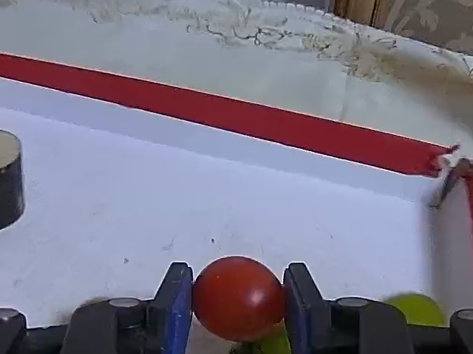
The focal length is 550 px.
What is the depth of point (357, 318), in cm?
9.6
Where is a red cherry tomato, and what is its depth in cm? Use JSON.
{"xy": [236, 290], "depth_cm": 12.6}
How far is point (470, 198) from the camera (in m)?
0.25
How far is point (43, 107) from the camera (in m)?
0.31
